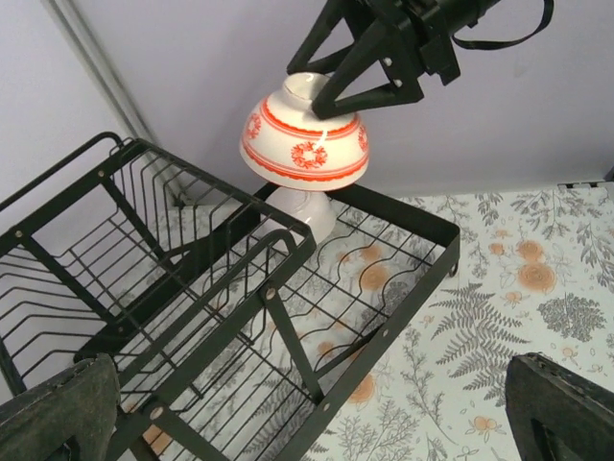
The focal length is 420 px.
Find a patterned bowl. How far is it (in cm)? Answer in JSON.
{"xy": [303, 151], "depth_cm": 31.6}
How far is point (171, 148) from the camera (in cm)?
71.8
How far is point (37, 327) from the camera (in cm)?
51.2
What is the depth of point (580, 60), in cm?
50.7
